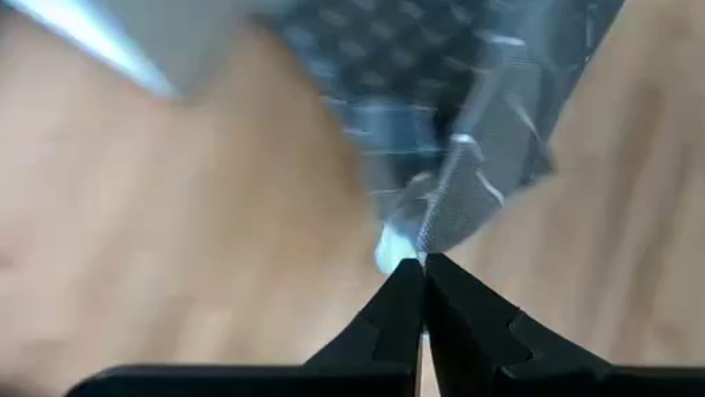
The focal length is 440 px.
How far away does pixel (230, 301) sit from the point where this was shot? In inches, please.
Approx. 14.2 in
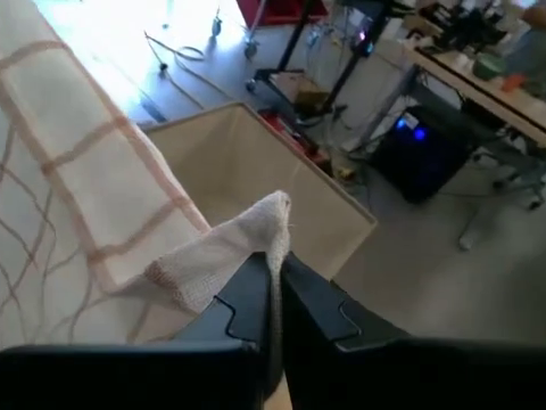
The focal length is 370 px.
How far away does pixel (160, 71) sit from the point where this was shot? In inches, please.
Approx. 102.8 in
